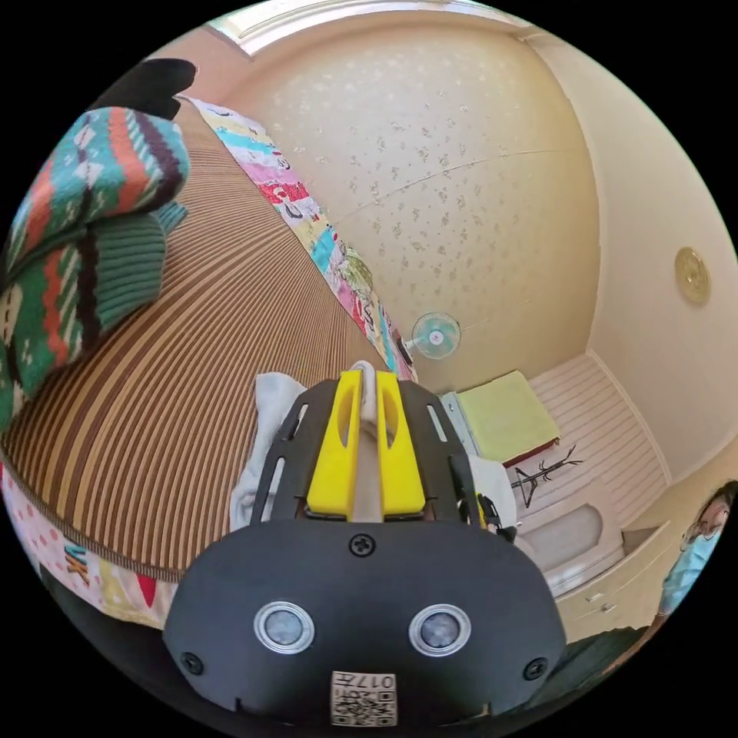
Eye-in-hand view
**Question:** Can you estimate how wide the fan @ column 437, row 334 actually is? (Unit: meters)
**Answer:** 0.413m.

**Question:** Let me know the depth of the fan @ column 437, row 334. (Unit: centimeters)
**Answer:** 179.9cm.

